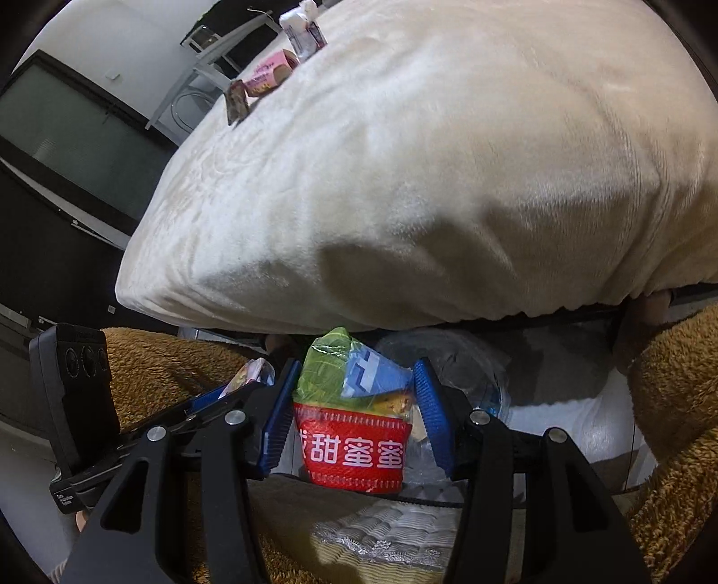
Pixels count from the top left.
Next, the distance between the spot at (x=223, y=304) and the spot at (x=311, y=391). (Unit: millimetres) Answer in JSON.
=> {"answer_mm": 188}
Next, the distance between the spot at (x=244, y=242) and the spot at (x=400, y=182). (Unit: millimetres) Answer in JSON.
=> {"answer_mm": 121}
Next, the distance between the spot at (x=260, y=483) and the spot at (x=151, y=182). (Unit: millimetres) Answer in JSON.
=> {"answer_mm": 1616}
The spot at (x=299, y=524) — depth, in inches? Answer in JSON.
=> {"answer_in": 10}
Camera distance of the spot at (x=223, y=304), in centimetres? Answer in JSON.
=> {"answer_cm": 25}
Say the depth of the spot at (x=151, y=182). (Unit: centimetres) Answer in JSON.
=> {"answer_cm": 116}
